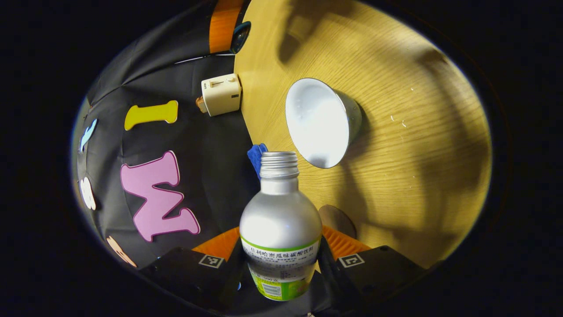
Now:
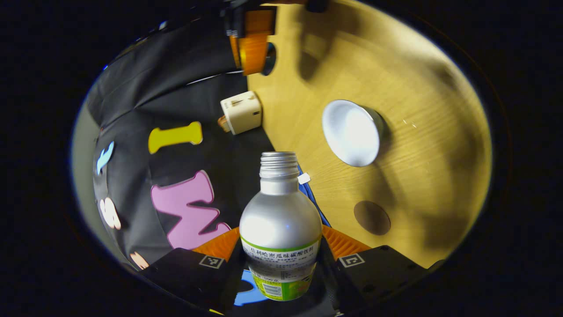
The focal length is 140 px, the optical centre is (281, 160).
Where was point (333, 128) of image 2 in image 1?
[298, 115]
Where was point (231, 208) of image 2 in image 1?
[195, 193]
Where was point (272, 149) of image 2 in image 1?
[249, 135]
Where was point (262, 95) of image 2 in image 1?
[244, 78]
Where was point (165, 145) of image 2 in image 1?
[140, 122]
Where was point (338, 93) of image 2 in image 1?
[315, 77]
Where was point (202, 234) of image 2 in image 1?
[165, 219]
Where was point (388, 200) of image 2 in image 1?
[356, 209]
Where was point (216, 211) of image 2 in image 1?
[181, 195]
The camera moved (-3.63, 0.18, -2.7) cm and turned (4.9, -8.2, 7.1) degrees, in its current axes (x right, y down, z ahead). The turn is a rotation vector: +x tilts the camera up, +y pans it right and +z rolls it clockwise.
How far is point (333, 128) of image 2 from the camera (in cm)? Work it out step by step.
In image 1: (298, 115)
Lens distortion: too large to triangulate
Estimated depth ≈ 16.8 cm
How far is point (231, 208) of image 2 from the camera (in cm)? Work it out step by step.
In image 1: (195, 193)
Lens distortion: too large to triangulate
Estimated depth ≈ 46.2 cm
